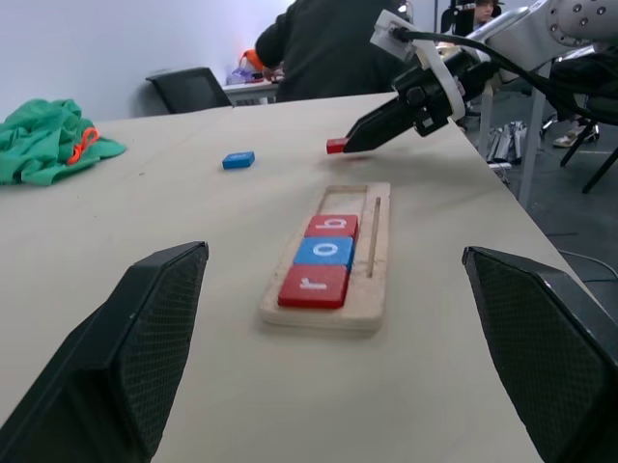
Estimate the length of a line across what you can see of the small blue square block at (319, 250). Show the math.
True size: about 3.2 cm
Edge pixels: (299, 247), (353, 255)
Size in the image = sqrt((353 - 299)^2 + (255 - 247)^2) = 55 px
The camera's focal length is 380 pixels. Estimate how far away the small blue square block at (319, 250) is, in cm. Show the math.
Distance from the camera = focal length * true size / size in the image = 380 * 3.2 / 55 = 22.1 cm
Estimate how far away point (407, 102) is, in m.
0.34
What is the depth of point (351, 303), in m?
0.18
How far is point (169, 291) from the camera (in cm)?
7.5
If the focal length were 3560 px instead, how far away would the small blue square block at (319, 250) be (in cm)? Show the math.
Distance from the camera = focal length * true size / size in the image = 3560 * 3.2 / 55 = 207.1 cm
